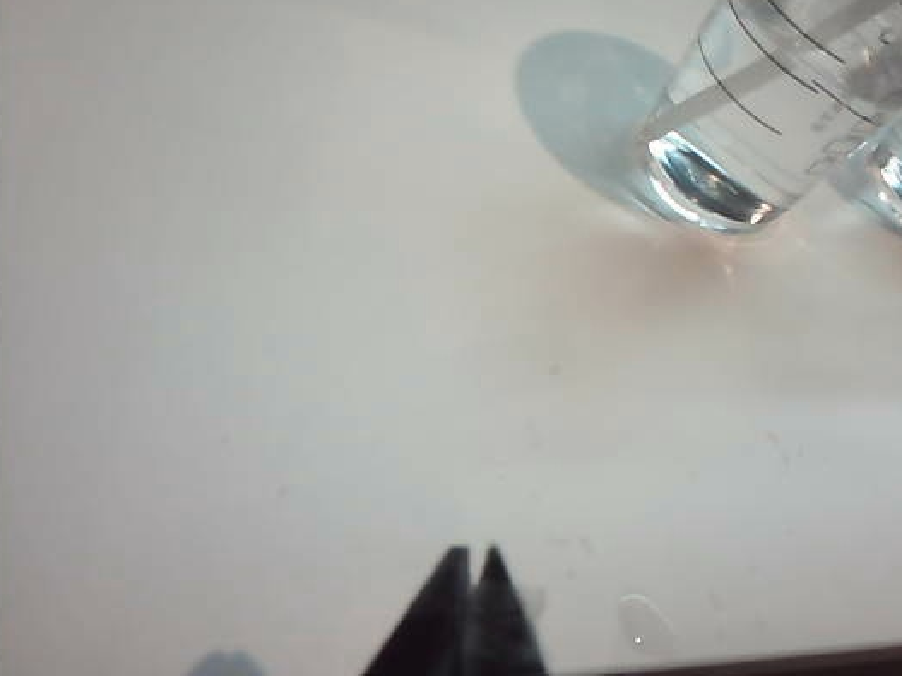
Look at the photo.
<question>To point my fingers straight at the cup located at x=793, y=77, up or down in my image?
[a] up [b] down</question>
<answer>[a] up</answer>
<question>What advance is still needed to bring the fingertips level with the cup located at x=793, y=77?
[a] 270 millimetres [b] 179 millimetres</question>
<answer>[b] 179 millimetres</answer>
